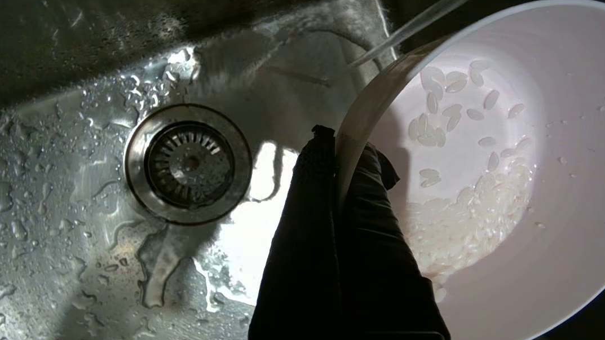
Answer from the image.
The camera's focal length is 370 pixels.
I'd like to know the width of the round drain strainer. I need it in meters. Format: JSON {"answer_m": 0.113}
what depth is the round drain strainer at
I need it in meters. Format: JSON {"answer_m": 0.342}
